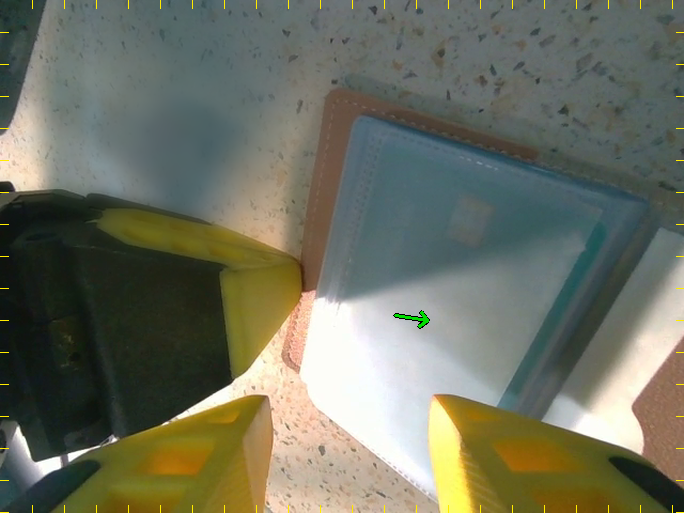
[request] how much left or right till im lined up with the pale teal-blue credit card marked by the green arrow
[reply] Right by 2.1 cm.
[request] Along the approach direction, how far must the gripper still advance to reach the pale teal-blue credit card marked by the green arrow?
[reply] 2.4 cm.
